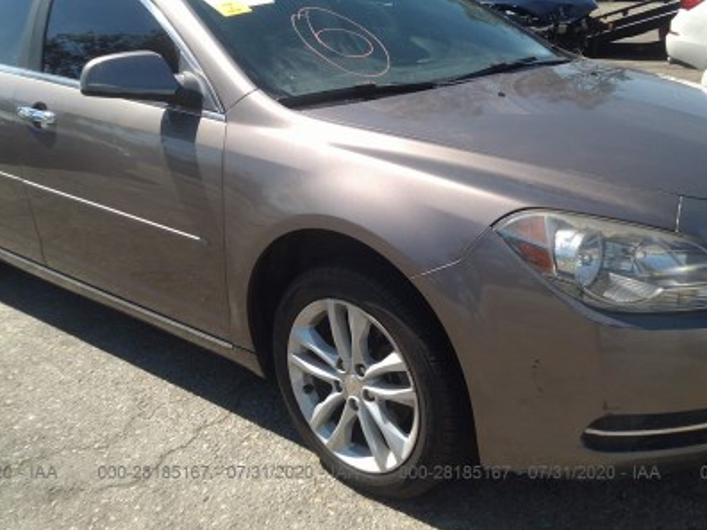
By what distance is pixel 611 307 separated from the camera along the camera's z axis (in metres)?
2.11

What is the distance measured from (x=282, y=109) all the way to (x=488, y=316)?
100 cm

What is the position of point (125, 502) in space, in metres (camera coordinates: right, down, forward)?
(-0.72, 0.75, 2.84)

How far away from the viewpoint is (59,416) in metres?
3.39

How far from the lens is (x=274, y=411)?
3346 mm

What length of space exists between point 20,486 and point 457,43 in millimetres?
2244

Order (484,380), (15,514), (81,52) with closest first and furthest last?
(484,380), (15,514), (81,52)

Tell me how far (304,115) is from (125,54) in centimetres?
65

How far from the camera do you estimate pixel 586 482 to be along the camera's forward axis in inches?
109

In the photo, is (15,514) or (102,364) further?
(102,364)

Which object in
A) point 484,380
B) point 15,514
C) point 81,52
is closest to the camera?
point 484,380

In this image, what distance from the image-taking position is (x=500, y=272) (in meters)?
2.20

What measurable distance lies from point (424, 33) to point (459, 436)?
169cm

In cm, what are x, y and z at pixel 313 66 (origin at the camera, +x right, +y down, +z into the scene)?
(-14, -67, 302)

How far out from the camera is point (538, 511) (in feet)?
8.72

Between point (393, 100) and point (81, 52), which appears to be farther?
point (81, 52)

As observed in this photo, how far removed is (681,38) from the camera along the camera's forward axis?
7.51 metres

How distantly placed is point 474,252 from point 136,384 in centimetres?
187

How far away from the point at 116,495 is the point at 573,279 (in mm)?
1647

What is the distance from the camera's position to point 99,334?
411 cm

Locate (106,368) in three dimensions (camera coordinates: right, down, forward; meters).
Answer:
(-1.03, 0.43, 3.76)

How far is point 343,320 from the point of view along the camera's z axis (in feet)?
8.72
